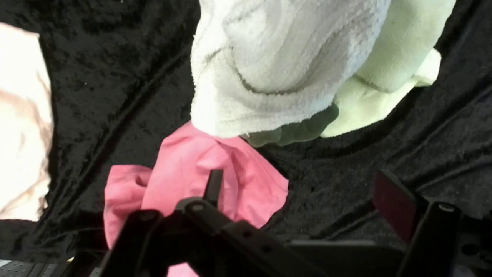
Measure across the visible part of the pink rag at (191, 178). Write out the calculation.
True size ~ 20.0 cm
Edges: (105, 191), (273, 167)
Size in pixels = sqrt((273 - 105)**2 + (191 - 167)**2) = 170 px
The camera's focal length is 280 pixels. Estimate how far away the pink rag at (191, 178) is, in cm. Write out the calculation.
Depth = focal length * true size / size in pixels = 280 * 20.0 / 170 = 32.9 cm
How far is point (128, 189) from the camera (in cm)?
32.8
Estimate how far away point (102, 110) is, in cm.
32.0
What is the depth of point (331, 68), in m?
0.171
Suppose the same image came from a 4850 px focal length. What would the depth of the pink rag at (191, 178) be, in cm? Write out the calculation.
Depth = focal length * true size / size in pixels = 4850 * 20.0 / 170 = 570.6 cm
